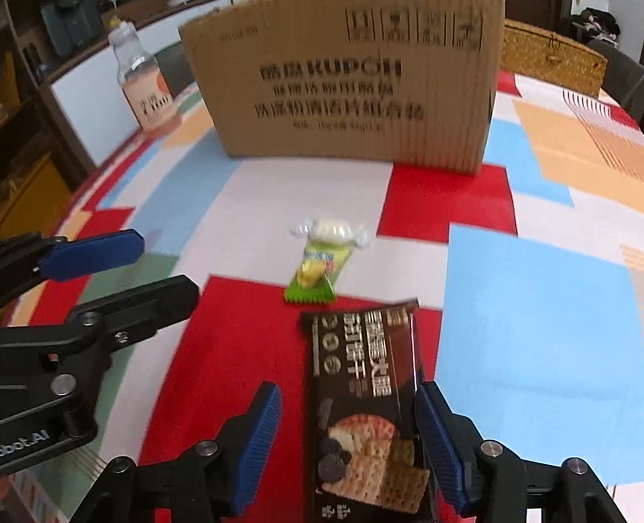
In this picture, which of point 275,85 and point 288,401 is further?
point 275,85

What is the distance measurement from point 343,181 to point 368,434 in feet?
0.61

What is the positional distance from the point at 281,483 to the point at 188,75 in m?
1.02

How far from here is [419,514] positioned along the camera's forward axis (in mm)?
88

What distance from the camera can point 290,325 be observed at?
0.17 meters

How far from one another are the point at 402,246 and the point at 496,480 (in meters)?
0.15

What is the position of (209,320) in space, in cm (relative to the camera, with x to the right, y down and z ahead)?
(-7.1, 3.5, 18.4)

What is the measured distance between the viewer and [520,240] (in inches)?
7.07

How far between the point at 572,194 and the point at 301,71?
0.24m

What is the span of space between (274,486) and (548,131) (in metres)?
0.41

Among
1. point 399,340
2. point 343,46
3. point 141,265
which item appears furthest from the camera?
point 141,265

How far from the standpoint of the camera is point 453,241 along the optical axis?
0.19 m

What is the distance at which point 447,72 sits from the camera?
161 mm

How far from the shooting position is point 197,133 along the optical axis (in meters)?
0.37

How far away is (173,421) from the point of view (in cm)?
14.6

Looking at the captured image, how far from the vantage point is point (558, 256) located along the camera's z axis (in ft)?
0.55

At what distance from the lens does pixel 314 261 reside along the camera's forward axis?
178mm

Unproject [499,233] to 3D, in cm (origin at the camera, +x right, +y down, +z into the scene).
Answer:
(11.9, -2.2, 18.6)

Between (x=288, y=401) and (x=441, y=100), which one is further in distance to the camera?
(x=441, y=100)

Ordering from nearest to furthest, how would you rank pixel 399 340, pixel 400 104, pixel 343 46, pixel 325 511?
pixel 325 511 < pixel 399 340 < pixel 343 46 < pixel 400 104

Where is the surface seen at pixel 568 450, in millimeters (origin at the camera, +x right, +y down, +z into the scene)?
(124, 90, 97)

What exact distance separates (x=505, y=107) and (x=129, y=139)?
1.887 feet

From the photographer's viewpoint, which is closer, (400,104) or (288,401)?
(288,401)
